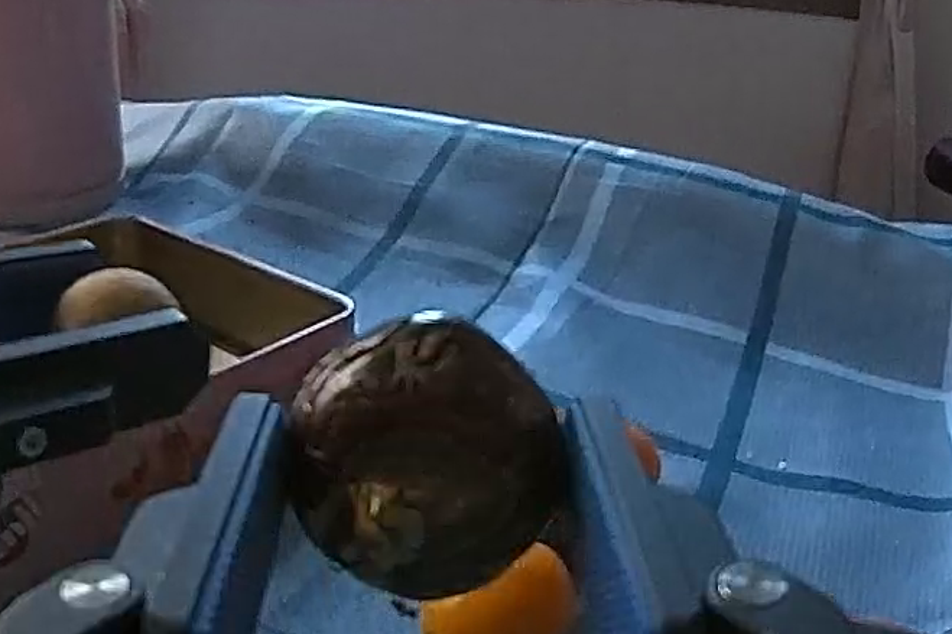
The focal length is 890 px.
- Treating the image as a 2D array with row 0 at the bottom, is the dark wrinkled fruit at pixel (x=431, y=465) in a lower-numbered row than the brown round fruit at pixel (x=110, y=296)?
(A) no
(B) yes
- B
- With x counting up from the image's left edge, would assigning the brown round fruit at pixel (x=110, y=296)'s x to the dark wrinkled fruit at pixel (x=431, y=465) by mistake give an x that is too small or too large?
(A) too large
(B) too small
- B
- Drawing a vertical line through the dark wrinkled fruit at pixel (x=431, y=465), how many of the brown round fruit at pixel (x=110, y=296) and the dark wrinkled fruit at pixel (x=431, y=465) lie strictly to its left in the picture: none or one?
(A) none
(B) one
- B
